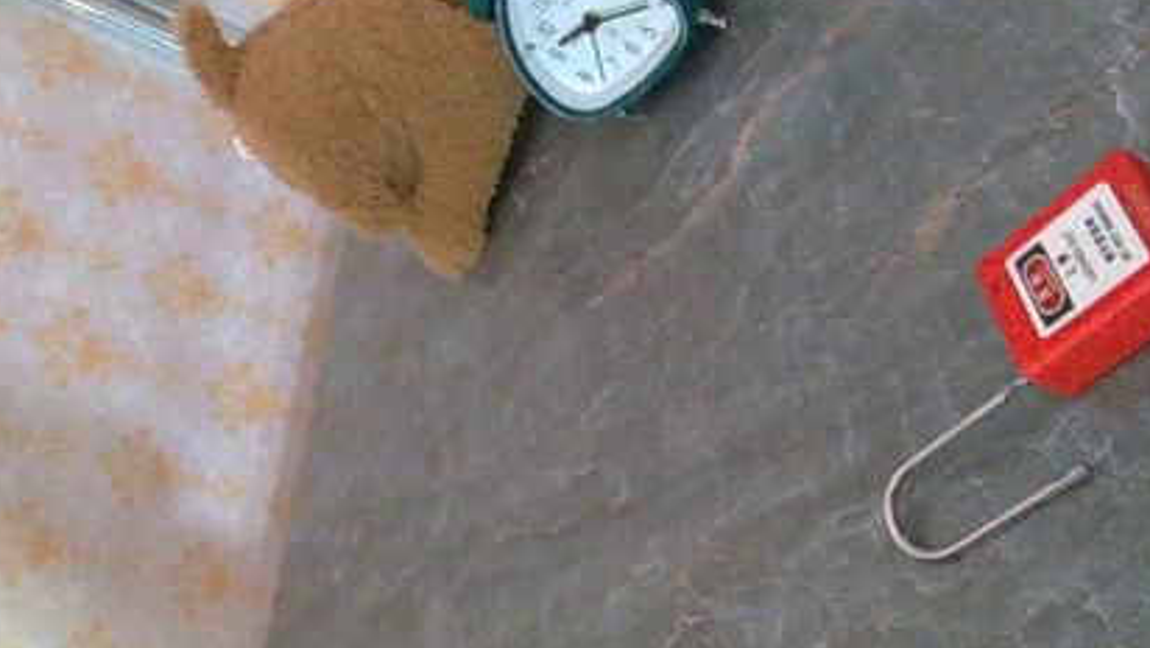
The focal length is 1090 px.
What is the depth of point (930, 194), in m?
0.329
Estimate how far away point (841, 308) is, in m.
0.350
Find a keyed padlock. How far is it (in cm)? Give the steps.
Pixel: (1112, 261)
Edges: (981, 260), (1121, 362)
Span in pixels = √((1121 − 981)² + (362 − 260)²) = 173 px
Real span ≈ 4.3 cm
Depth = focal length × real span ÷ span in pixels = 1090 × 4.3 ÷ 173 = 27.1 cm
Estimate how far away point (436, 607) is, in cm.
53.7
